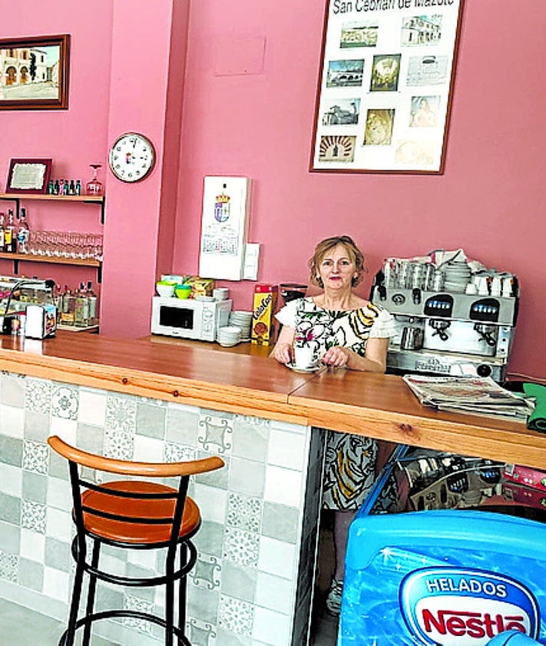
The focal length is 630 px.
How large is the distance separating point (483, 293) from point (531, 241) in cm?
51

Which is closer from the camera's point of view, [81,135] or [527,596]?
[527,596]

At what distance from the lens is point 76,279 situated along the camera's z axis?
4.36m

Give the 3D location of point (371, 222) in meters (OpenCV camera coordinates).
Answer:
(0.56, -0.58, 3.61)

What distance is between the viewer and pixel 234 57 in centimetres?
382

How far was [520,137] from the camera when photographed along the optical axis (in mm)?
3275

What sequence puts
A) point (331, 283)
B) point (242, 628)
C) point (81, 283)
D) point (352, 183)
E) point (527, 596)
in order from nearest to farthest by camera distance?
point (527, 596)
point (242, 628)
point (331, 283)
point (352, 183)
point (81, 283)

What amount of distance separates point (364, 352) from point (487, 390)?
80cm

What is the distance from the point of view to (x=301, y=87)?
369 cm

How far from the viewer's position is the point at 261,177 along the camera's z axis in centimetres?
384

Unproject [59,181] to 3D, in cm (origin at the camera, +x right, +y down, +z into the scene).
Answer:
(-144, -95, 424)

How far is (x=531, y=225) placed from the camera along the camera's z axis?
3.28 m

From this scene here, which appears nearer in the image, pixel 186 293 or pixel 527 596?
pixel 527 596

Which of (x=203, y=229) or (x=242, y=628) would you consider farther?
(x=203, y=229)

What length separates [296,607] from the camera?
74.2 inches

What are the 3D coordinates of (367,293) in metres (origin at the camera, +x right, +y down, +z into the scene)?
(0.55, -0.18, 3.68)

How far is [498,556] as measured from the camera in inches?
51.3

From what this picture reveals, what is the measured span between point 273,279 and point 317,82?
118 centimetres

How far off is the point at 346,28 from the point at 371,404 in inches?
105

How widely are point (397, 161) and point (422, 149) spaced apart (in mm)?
150

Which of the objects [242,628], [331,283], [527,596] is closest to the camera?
[527,596]

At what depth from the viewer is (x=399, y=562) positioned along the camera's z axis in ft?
4.49

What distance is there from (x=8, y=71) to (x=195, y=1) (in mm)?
1479
